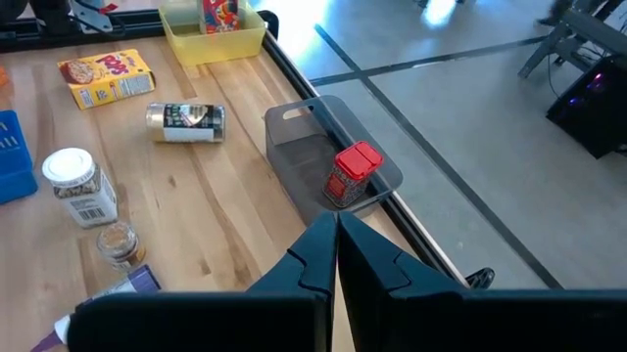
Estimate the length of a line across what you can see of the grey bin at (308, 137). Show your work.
Actual size ≈ 15.1 cm
Opposite edges: (281, 182), (366, 131)
Apparent size = √((366 − 281)² + (182 − 131)²) = 99 px
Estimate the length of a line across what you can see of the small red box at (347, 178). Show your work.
Actual size ≈ 10.0 cm
Opposite edges: (332, 202), (368, 145)
Apparent size = √((368 − 332)² + (202 − 145)²) = 67 px
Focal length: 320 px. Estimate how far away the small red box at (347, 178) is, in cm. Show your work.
Distance from the camera = focal length × actual size / apparent size = 320 × 10.0 / 67 = 47.8 cm
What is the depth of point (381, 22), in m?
2.74
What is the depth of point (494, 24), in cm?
310.6
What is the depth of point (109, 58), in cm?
53.6
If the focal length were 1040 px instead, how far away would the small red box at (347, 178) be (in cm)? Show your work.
Distance from the camera = focal length × actual size / apparent size = 1040 × 10.0 / 67 = 155.2 cm
